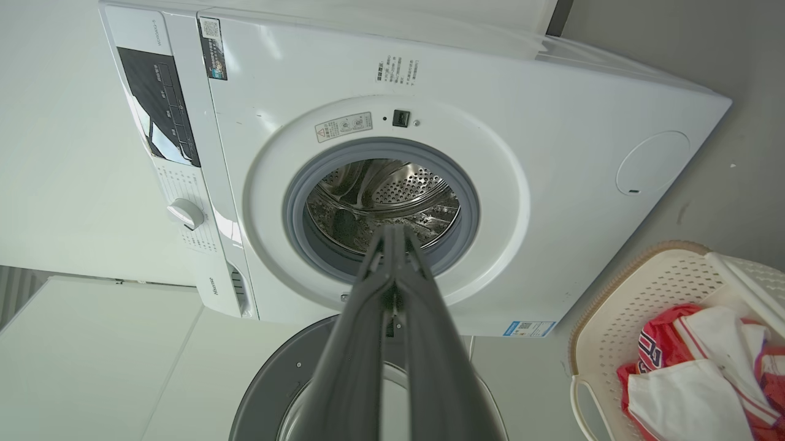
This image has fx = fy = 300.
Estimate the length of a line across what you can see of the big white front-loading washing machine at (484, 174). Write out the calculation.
Real size ≈ 80.3 cm
Edges: (149, 152), (668, 187)
Apparent size = √((668 − 149)² + (187 − 152)²) = 520 px
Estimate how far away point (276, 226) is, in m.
0.53
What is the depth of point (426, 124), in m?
0.42
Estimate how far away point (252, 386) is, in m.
0.55
